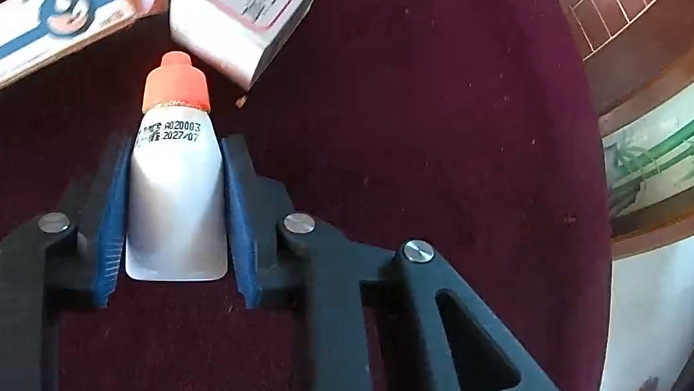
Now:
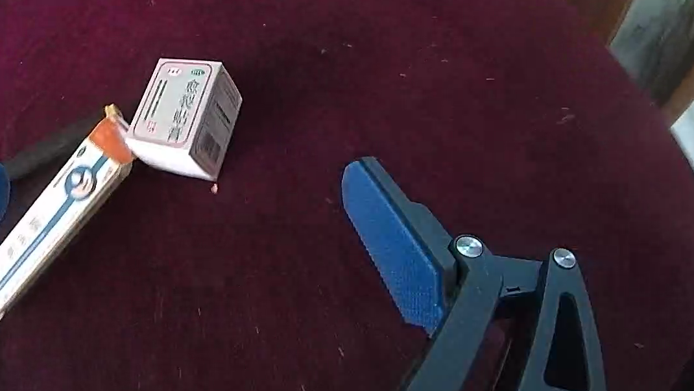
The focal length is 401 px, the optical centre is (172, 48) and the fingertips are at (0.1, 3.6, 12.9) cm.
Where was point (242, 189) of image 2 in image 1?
[273, 121]
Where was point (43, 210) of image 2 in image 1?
out of view
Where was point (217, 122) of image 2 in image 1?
[291, 25]
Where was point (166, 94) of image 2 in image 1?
out of view
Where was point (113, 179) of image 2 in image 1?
[116, 28]
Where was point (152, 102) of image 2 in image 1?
out of view
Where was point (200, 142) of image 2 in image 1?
[278, 40]
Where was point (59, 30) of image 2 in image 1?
out of view
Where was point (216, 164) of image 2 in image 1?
[257, 74]
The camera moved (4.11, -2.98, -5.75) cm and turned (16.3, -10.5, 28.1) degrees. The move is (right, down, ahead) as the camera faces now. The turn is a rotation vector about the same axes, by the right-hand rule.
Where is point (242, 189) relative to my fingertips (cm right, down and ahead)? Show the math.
Same point in image 1: (273, 121)
Lens distortion: small
Corrected for the turn = (273, 121) rotated by (-16.3, 10.5, -28.1) degrees = (423, 167)
Shift in x = 423 - 242 = 181 px
Pixels from centre = 423 - 172 = 251 px
Depth = (focal length * move right - pixels from centre * move ahead) / shift = (401 * 4.11 - 251 * (-5.75)) / 181 = (1648.11 - (-1443.25)) / 181 = 3091.36 / 181 = 17.1 cm
Right of the camera: about 3.2 cm
Down from the camera: about 6.4 cm
From the fingertips = (right, down, depth) - fingertips = (3.2, 6.4, 17.1) - (0.1, 3.6, 12.9) = (3.1, 2.8, 4.2) cm
Would the fingertips close on that exact spot? no
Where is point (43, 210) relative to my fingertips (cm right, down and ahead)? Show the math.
Same point in image 1: out of view, so can't triangulate
Estimated depth: about 18.5 cm
Right of the camera: about -6.6 cm
Down from the camera: about 8.3 cm
From the fingertips = (right, down, depth) - fingertips = (-6.6, 8.3, 18.5) - (0.1, 3.6, 12.9) = (-6.7, 4.7, 5.6) cm
Would the fingertips close on that exact spot? no
